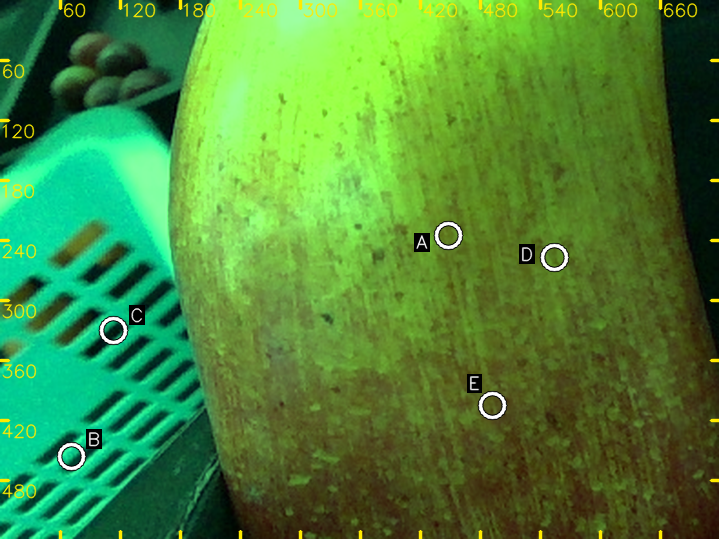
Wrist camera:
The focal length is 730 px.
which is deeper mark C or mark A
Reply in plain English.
In terms of distance to the camera, between mark C and mark A the larger belongs to mark C.

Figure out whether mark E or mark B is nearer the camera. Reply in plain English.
Looking at mark B and mark E, the camera sits closer to mark E.

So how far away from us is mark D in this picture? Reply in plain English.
Mark D lies at roughly 6.2 cm from the camera.

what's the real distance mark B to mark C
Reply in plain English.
Mark C lies at a distance from mark B of about 6.6 cm.

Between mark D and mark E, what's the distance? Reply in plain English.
Going straight from mark D to mark E covers 1.4 cm.

